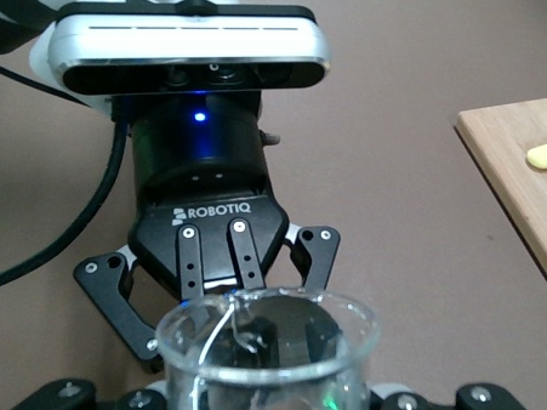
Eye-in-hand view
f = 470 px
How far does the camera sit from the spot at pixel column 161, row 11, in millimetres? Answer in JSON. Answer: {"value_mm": 184}
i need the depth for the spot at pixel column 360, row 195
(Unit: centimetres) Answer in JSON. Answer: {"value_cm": 39.0}
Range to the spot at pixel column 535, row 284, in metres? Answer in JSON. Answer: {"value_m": 0.333}
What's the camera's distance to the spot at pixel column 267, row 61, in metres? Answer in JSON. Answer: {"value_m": 0.184}
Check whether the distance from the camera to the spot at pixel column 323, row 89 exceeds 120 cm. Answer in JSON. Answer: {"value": false}
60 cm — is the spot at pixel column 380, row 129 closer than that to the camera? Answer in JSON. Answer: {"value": true}
